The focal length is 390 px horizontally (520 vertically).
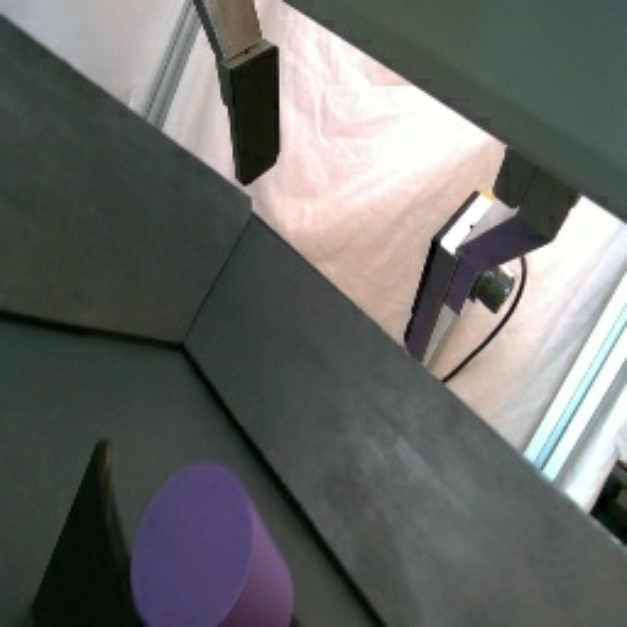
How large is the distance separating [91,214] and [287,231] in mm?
347

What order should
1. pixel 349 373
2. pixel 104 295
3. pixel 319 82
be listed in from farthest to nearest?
pixel 319 82 → pixel 349 373 → pixel 104 295

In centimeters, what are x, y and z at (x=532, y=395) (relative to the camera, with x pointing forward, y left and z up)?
(48.2, -28.7, -7.5)

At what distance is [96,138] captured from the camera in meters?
0.406

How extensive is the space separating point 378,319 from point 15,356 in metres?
0.443

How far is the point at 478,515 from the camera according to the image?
365mm

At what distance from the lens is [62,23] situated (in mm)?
782

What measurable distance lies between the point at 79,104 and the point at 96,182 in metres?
0.062

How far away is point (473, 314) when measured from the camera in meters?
0.532

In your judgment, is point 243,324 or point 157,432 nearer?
point 157,432

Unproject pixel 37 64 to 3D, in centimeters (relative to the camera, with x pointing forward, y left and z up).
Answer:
(36.5, 25.7, 18.1)

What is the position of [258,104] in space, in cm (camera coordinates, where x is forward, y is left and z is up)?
(14.0, 1.7, 5.8)

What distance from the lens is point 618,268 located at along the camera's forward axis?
1.494 feet

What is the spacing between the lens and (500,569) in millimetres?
339

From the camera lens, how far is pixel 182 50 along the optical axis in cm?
90.1

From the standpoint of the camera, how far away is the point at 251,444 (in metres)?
0.409

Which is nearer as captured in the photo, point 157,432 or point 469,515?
point 157,432

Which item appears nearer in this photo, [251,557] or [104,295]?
[251,557]

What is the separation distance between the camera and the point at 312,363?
45.9 cm

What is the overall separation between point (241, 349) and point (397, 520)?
0.754ft

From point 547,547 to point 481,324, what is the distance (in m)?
0.232

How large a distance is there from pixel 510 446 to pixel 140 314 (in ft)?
1.372

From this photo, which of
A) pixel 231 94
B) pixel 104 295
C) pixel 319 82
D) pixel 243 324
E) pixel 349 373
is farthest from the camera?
pixel 319 82
